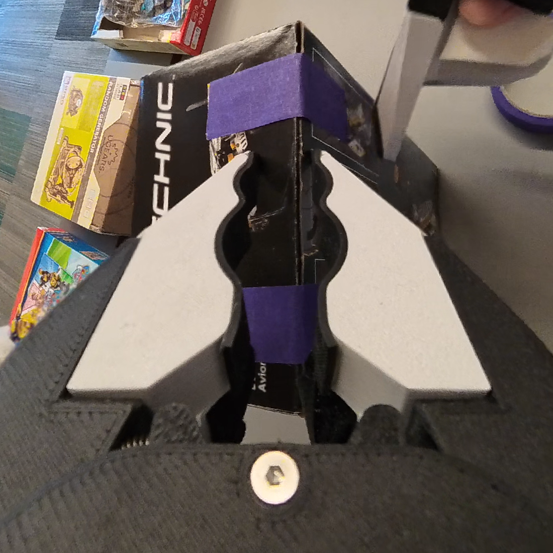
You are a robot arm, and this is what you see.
**Depth reading at pixel column 106, row 148? Answer in millimetres. Tell me briefly.**
Around 516 millimetres.

**which one closer to camera, pixel column 516, row 29 or pixel column 217, row 514? Tell me briefly.**
Looks like pixel column 217, row 514.

**depth of pixel column 54, row 326
Answer in millimetres. Tell me briefly.**
79 millimetres, roughly.

